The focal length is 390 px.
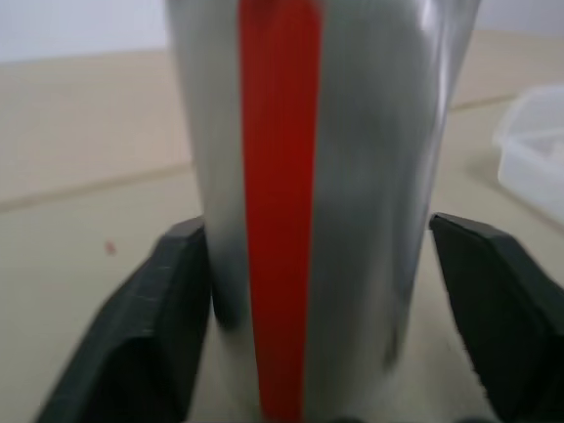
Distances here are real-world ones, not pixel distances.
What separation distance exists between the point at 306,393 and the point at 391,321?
22 mm

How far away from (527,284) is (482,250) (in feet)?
0.04

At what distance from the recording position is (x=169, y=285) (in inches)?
2.58

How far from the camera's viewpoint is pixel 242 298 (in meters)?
0.07

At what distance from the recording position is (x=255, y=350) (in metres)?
0.07

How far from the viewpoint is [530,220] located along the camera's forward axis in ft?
0.58

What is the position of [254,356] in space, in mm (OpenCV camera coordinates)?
(-5, 28, 75)

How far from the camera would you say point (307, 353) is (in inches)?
2.81

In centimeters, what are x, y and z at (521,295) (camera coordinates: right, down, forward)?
(4.1, 1.4, 6.5)

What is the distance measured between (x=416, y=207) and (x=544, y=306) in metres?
0.03

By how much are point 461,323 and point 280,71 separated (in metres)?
0.07

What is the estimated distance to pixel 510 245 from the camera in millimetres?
74

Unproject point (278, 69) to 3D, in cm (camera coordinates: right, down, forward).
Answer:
(-0.1, -2.3, 6.2)

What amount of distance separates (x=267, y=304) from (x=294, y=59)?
0.135ft

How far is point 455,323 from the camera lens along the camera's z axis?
0.09m

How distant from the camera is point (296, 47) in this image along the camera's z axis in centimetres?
6.1

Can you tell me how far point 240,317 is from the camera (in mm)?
75
